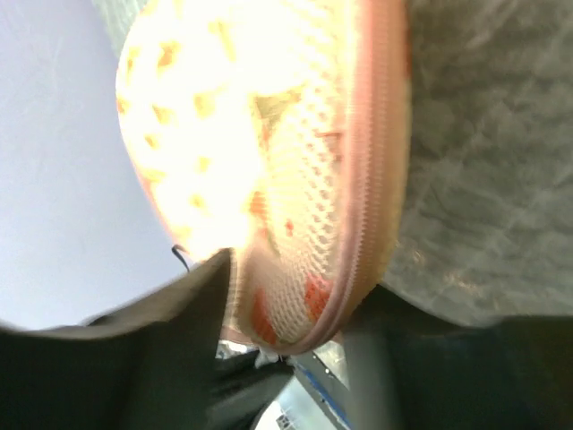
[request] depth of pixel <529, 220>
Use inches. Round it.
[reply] 4
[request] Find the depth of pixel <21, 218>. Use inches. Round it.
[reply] 23
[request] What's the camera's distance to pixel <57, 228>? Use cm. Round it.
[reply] 61
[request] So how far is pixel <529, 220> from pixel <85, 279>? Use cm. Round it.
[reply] 76
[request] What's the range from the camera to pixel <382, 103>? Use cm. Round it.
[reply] 8
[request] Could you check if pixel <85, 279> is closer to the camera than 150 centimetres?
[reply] Yep.
